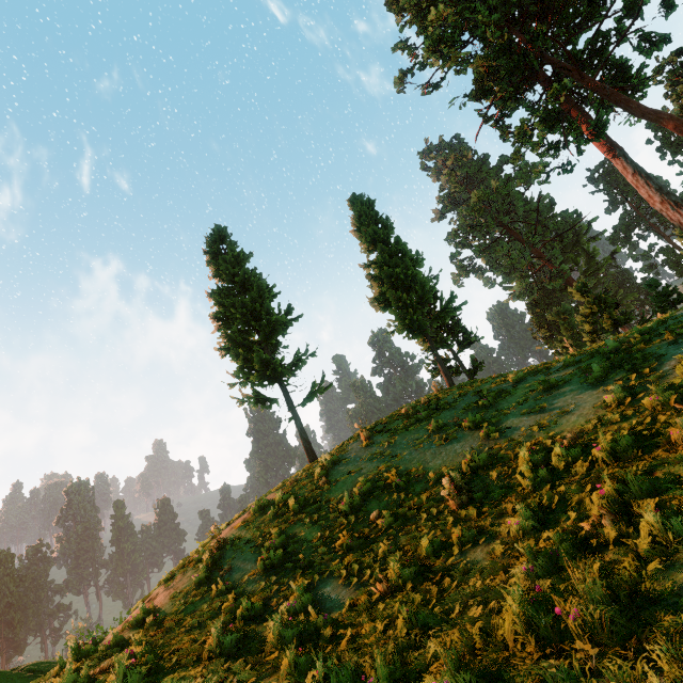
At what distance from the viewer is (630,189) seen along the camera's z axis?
199ft

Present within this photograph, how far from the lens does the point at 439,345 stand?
21.2 metres

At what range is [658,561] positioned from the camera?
308cm

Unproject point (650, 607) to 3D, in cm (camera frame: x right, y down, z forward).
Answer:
(235, 202, 260)

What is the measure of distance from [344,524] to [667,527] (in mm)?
7522

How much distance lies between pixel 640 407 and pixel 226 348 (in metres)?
16.8

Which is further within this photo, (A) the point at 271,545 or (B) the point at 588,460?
(A) the point at 271,545

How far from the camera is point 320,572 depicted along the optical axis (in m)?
7.66

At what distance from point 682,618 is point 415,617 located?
124 inches

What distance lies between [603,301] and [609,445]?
2766 cm

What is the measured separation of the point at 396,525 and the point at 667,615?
21.0ft

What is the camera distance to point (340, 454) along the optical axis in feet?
45.5

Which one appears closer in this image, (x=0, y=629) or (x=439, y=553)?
(x=439, y=553)

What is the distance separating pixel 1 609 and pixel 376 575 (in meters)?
105

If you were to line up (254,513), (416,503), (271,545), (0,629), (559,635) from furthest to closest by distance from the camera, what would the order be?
(0,629) → (254,513) → (271,545) → (416,503) → (559,635)

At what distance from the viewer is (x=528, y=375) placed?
1323cm

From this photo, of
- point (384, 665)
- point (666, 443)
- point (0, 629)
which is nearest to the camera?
point (384, 665)

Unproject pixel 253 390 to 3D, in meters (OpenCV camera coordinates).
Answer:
(-4.65, 2.57, 18.05)

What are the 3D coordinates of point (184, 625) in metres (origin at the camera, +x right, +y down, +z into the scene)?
(-3.52, 6.35, 7.63)

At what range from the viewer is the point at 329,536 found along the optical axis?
9.05 metres

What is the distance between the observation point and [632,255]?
6650 cm

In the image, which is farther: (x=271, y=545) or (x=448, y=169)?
(x=448, y=169)

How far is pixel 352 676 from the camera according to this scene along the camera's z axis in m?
3.44
